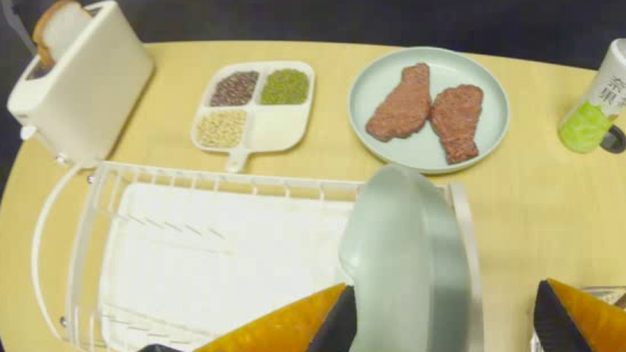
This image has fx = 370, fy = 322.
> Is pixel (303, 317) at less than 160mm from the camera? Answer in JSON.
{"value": true}
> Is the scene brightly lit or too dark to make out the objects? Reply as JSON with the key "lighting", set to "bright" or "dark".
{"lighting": "bright"}
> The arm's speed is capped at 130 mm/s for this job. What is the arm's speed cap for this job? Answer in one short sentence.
The arm's speed is capped at 130 mm/s.
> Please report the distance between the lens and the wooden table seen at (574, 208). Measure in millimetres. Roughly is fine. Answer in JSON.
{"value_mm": 357}
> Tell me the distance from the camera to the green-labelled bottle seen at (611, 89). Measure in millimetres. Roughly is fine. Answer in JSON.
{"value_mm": 274}
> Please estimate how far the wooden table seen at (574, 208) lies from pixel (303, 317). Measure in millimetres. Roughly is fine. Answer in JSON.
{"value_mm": 390}
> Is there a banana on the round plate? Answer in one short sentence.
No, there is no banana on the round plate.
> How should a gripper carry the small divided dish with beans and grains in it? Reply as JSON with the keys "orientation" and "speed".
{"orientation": "keep level", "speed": "slow"}
